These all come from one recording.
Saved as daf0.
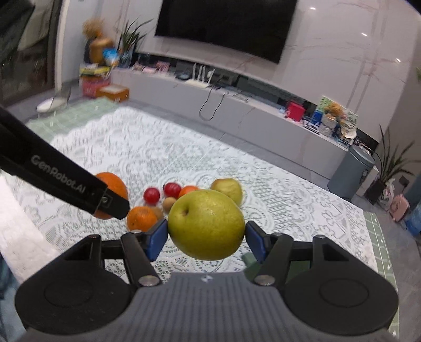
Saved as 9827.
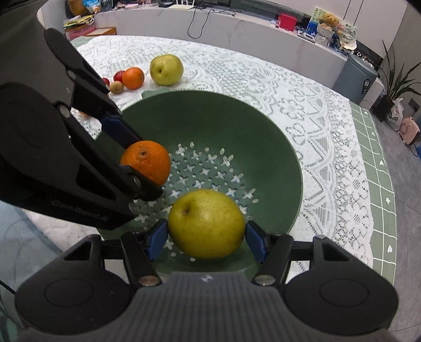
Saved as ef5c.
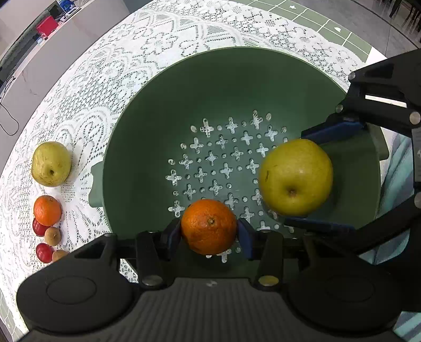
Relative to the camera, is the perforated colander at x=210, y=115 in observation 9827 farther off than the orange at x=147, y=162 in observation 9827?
yes

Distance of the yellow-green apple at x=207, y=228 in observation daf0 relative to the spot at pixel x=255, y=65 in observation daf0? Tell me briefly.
1.76 m

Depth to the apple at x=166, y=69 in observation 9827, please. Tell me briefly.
Its depth is about 0.31 m.

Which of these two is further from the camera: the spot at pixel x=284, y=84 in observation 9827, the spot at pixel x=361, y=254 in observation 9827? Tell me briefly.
My answer is the spot at pixel x=284, y=84 in observation 9827.

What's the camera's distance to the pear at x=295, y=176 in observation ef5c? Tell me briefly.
It's roughly 0.12 m from the lens.

